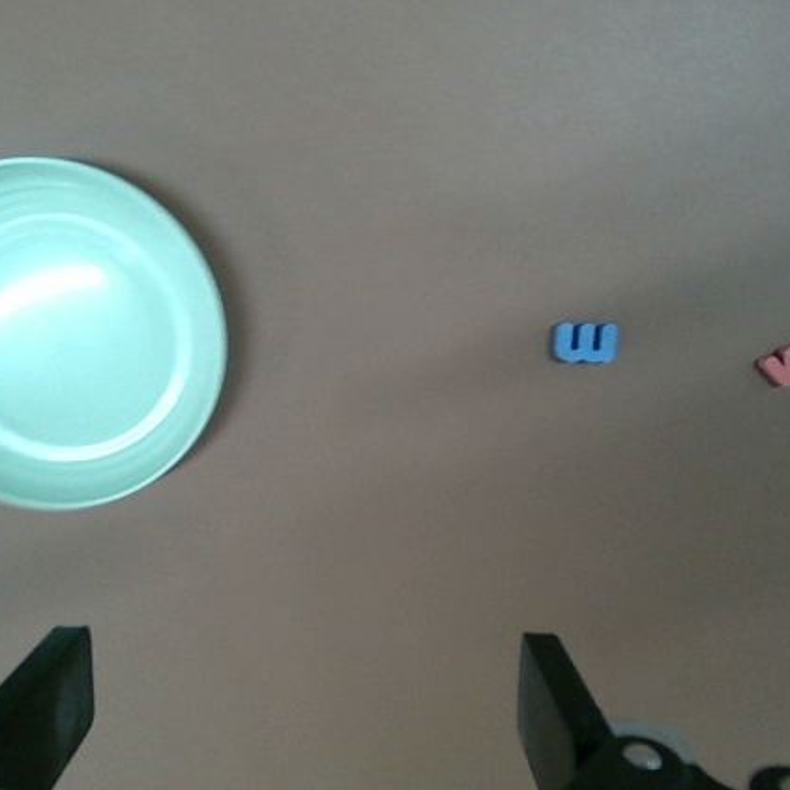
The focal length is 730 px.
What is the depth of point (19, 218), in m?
0.41
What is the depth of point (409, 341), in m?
0.45
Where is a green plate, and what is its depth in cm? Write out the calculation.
Location: (45, 330)
Endpoints: (43, 158), (43, 508)
Apparent span = 508 - 158 = 350 px
Actual span ≈ 19.9 cm
Distance from the camera = focal length * actual span / apparent span = 730 * 19.9 / 350 = 41.5 cm
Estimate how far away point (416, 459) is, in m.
0.46
